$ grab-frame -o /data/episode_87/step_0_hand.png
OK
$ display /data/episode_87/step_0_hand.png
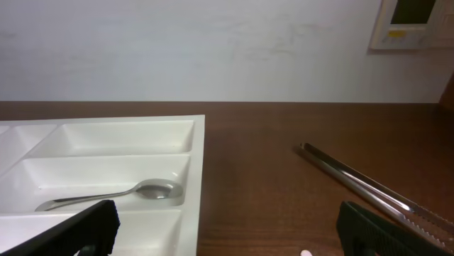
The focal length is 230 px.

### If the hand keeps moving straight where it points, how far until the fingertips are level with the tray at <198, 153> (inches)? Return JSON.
{"value_in": 8.5}

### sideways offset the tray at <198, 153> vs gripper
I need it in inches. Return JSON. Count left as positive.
{"left_in": 1.5}

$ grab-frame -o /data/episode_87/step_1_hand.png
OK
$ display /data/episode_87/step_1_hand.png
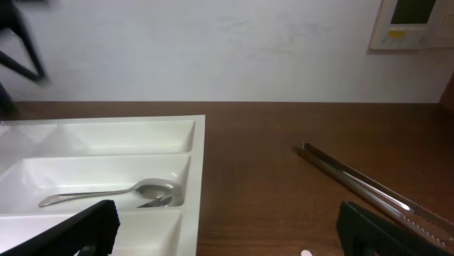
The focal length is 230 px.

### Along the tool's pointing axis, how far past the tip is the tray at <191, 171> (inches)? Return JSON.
{"value_in": 7.0}

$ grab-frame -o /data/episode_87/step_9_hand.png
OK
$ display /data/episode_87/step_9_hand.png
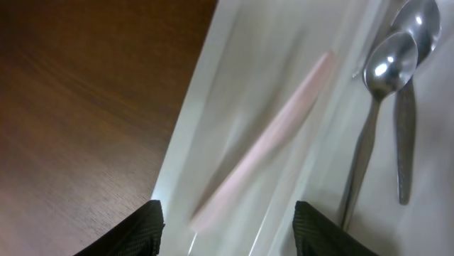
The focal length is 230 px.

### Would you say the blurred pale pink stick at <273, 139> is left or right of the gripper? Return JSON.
{"value": "right"}

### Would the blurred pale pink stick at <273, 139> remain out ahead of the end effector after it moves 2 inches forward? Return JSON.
{"value": true}

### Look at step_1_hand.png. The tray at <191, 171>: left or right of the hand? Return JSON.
{"value": "left"}

